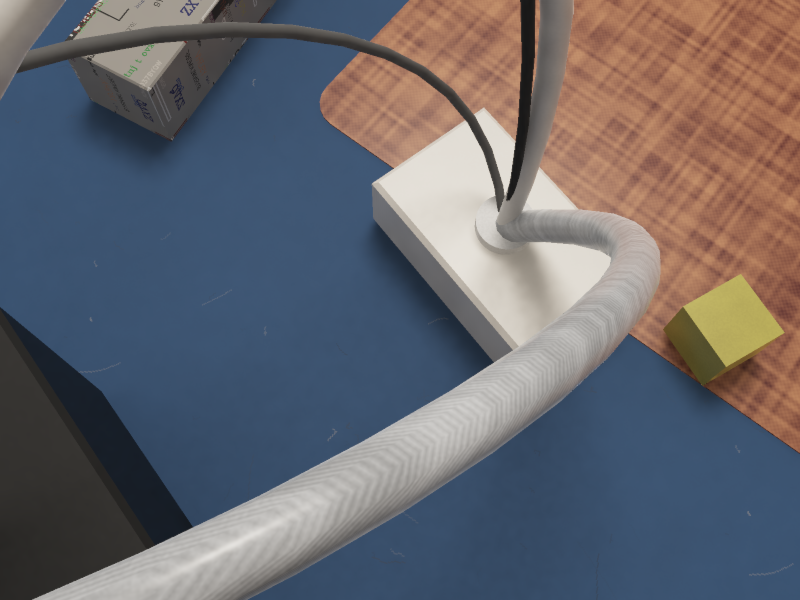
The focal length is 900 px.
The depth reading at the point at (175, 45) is 14.3 in.
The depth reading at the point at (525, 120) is 10.0 in.
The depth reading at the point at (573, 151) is 15.4 in.
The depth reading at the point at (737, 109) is 15.8 in.
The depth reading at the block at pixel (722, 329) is 13.2 in.
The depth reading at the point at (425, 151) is 13.9 in.
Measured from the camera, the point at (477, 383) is 5.6 in away.
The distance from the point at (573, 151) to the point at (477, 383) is 10.6 in.
